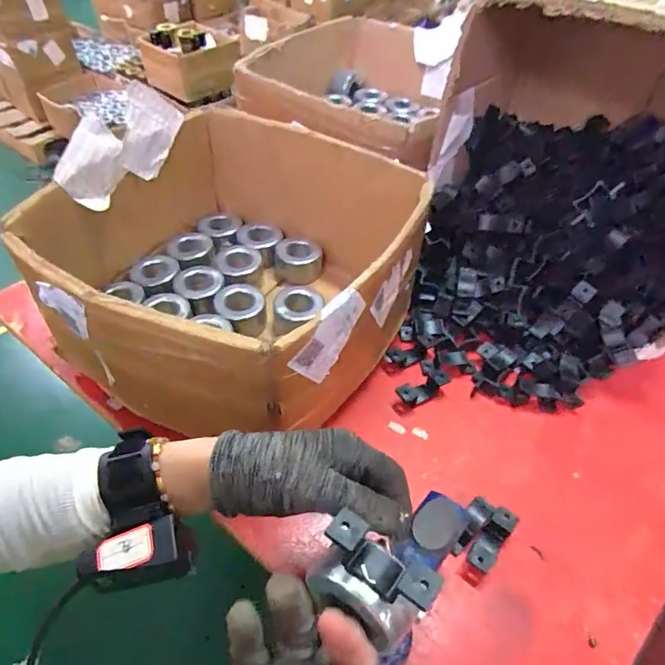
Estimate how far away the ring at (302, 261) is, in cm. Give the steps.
Opposite edges: (274, 261), (323, 261)
Actual size ≈ 6.7 cm
Apparent size = 323 − 274 = 49 px
Focal length ≈ 470 px
Depth = focal length × actual size / apparent size = 470 × 6.7 / 49 = 64.3 cm
